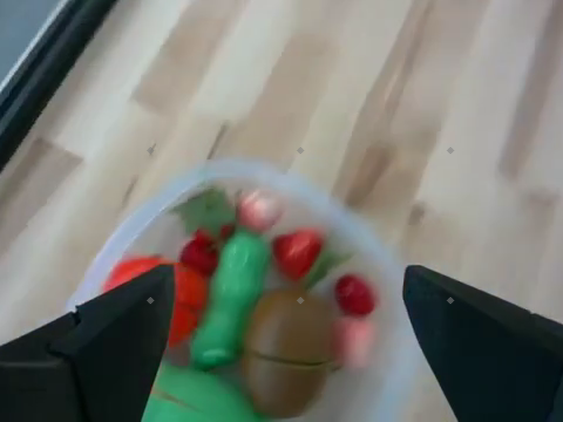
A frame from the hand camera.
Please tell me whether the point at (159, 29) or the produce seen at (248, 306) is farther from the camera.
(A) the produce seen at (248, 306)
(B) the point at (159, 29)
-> (B) the point at (159, 29)
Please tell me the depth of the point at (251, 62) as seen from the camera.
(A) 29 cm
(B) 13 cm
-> (A) 29 cm
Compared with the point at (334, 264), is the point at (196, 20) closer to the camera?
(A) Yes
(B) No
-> (B) No
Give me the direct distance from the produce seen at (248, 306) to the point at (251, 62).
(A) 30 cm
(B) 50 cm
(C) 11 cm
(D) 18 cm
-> (D) 18 cm
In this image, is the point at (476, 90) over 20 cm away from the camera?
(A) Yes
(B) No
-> (A) Yes
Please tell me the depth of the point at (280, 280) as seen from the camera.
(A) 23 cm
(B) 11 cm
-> (A) 23 cm
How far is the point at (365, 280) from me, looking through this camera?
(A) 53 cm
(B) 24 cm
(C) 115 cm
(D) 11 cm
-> (B) 24 cm
